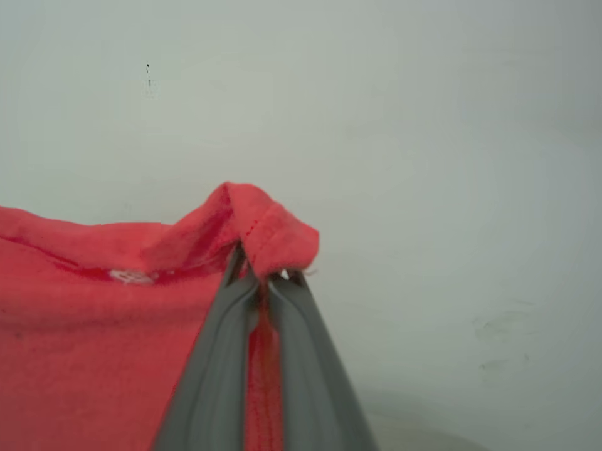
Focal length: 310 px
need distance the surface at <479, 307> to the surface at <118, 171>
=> 71.1cm
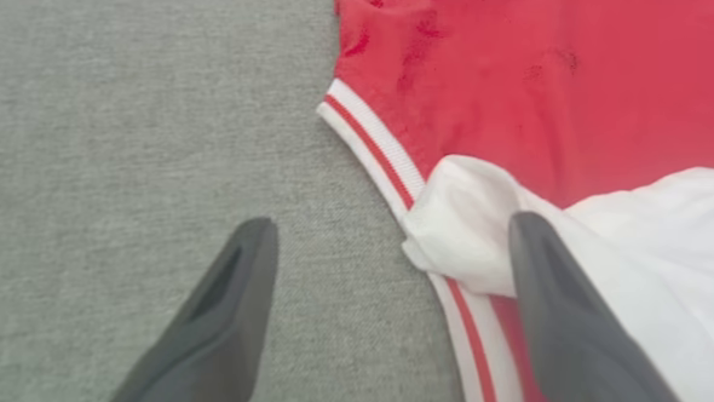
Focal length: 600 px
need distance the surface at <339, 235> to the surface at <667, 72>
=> 15.5cm
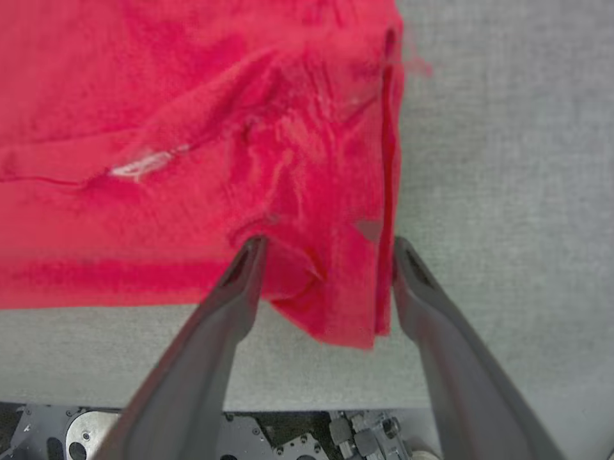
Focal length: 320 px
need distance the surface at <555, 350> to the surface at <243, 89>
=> 14.8cm
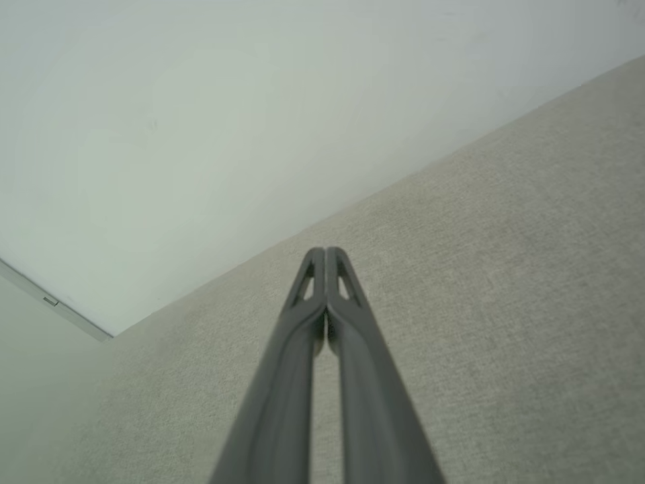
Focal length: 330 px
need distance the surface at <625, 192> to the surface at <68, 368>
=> 118.5cm
